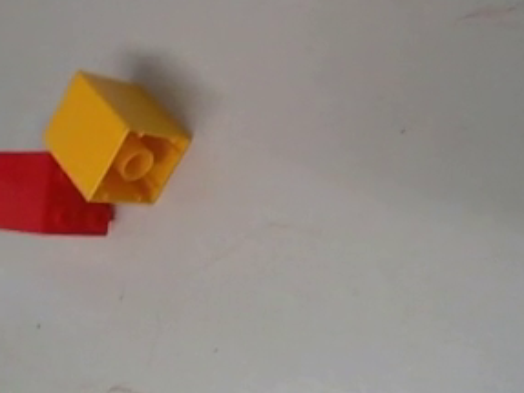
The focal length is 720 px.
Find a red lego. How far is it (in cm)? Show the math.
Pixel: (35, 200)
Endpoints: (49, 233), (52, 158)
Size in pixels = √((52 − 49)² + (233 − 158)²) = 75 px
Actual size ≈ 2.8 cm
Depth = focal length × actual size / size in pixels = 720 × 2.8 / 75 = 26.9 cm
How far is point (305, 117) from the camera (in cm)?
23.5
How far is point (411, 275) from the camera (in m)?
0.207
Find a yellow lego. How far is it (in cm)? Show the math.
Pixel: (114, 138)
Endpoints: (55, 111), (170, 174)
Size in pixels = √((170 − 55)² + (174 − 111)²) = 131 px
Actual size ≈ 4.8 cm
Depth = focal length × actual size / size in pixels = 720 × 4.8 / 131 = 26.4 cm
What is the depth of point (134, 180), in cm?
26.1
